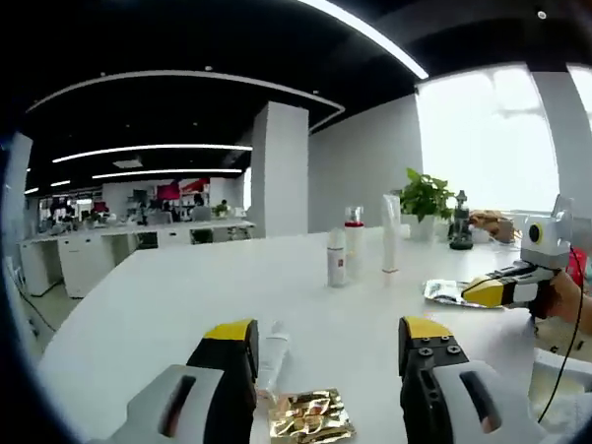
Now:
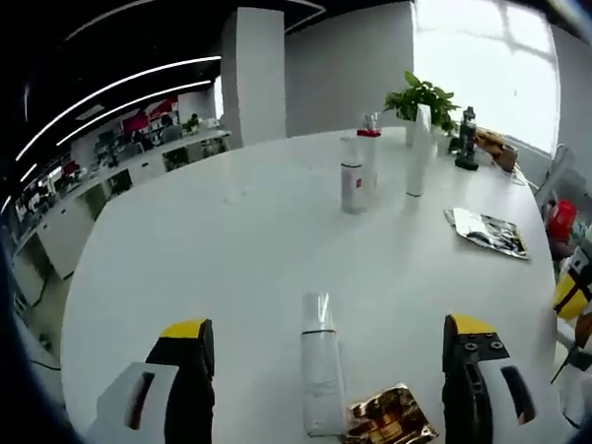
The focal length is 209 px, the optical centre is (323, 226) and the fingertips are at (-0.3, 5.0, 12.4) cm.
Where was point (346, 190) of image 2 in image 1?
[330, 269]
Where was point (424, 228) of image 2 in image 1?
[397, 297]
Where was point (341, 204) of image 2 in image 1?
[327, 281]
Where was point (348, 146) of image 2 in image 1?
[332, 231]
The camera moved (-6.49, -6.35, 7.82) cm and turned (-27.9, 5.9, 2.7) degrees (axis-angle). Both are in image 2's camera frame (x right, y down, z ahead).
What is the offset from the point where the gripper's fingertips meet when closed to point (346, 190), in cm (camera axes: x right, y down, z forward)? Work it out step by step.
Same point in image 1: (330, 269)
Lens distortion: small
Without the rotation = (330, 269) rotated by (27.9, -5.9, -2.7) degrees = (308, 165)
Parallax in x = 308 - 346 = -38 px
Pixels from centre = 308 - 323 = -15 px
Depth = (focal length * move right - pixels from centre * move ahead) / parallax = (209 * (-6.49) - (-15) * 7.82) / (-38) = (-1356.41 - (-117.3)) / (-38) = -1239.11 / (-38) = 32.6 cm
Right of the camera = (x - centre x) * depth / focal length = (346 - 323) * 32.6 / 209 = 3.6 cm
Down from the camera = (y - centre y) * depth / focal length = (190 - 226) * 32.6 / 209 = -5.6 cm
From the fingertips = (right, down, depth) - fingertips = (3.6, -5.6, 32.6) - (-0.3, 5.0, 12.4) = (3.9, -10.6, 20.2) cm
Between the fingers? no
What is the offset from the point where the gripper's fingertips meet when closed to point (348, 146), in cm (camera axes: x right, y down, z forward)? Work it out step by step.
Same point in image 1: (332, 231)
Lens distortion: small
Without the rotation = (332, 231) rotated by (27.9, -5.9, -2.7) degrees = (307, 122)
Parallax in x = 307 - 348 = -41 px
Pixels from centre = 307 - 323 = -16 px
Depth = (focal length * move right - pixels from centre * move ahead) / parallax = (209 * (-6.49) - (-16) * 7.82) / (-41) = (-1356.41 - (-125.12)) / (-41) = -1231.29 / (-41) = 30.0 cm
Right of the camera: about 3.8 cm
Down from the camera: about -12.2 cm
From the fingertips = (right, down, depth) - fingertips = (3.8, -12.2, 30.0) - (-0.3, 5.0, 12.4) = (4.1, -17.2, 17.6) cm
Between the fingers? no
